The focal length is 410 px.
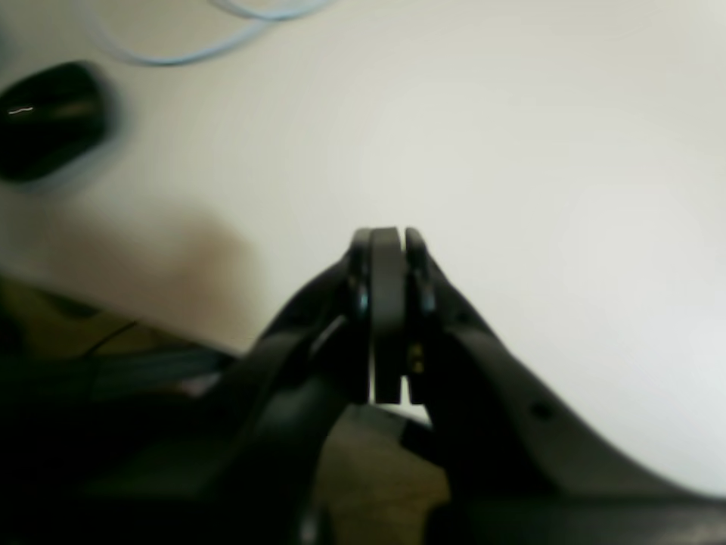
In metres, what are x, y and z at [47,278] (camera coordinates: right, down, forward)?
(-0.231, 0.005, 0.311)

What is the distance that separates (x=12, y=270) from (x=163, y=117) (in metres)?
0.166

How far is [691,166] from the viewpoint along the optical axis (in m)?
0.207

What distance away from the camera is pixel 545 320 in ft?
0.728

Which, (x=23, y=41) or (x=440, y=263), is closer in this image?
(x=440, y=263)

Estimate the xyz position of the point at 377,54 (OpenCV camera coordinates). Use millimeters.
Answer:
(10, -137, 258)

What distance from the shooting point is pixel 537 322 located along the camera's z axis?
0.732 feet

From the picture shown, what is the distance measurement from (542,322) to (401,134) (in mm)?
138

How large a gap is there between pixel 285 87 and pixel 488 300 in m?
0.189

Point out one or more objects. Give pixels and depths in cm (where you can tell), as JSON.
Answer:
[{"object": "pale cable", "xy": [176, 60]}, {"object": "black mouse", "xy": [42, 120], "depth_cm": 29.7}]

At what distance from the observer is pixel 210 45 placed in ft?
0.959

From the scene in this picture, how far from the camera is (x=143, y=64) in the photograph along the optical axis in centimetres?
30.6

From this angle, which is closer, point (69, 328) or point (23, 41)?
point (23, 41)

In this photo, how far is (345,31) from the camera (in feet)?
0.873

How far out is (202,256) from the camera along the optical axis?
0.920 ft

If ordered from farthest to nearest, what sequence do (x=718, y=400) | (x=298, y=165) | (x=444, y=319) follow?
(x=298, y=165) → (x=718, y=400) → (x=444, y=319)

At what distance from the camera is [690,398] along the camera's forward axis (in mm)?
201

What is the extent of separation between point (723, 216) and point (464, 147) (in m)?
0.140
